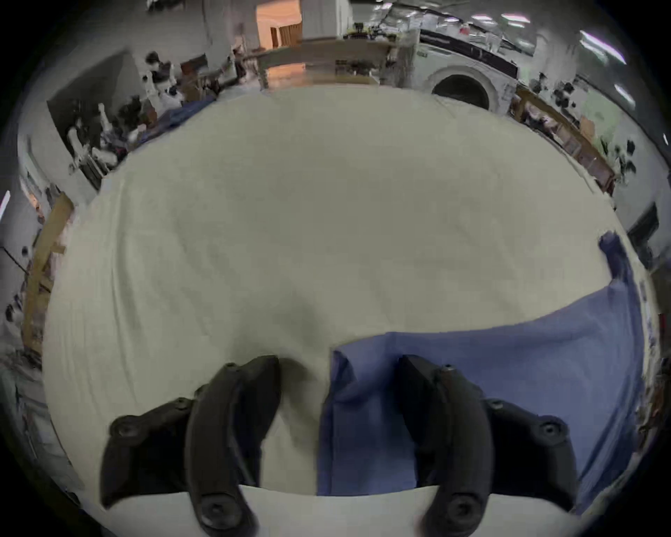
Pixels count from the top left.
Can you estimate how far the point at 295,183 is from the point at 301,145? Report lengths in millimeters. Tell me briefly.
It comes to 75 mm.
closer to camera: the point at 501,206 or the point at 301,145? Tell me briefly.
That's the point at 501,206.
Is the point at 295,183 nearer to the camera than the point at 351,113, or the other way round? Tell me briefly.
It looks like the point at 295,183 is nearer.
